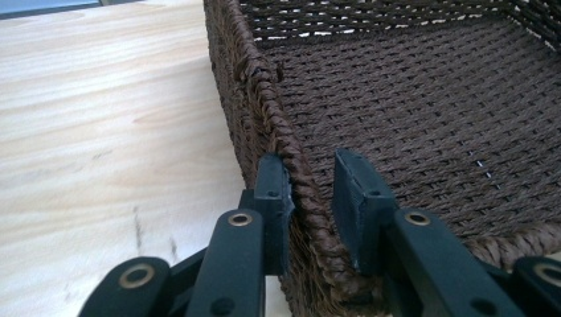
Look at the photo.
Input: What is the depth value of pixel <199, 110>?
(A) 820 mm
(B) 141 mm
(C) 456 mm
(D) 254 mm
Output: (D) 254 mm
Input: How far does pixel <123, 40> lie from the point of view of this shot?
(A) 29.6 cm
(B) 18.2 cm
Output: (A) 29.6 cm
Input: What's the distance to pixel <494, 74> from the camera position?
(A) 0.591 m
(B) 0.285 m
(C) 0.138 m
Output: (B) 0.285 m
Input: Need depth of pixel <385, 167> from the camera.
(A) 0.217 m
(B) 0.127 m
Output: (A) 0.217 m
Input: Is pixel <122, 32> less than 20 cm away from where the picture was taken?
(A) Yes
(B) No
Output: (B) No
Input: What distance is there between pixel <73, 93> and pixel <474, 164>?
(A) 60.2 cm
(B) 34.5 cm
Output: (B) 34.5 cm
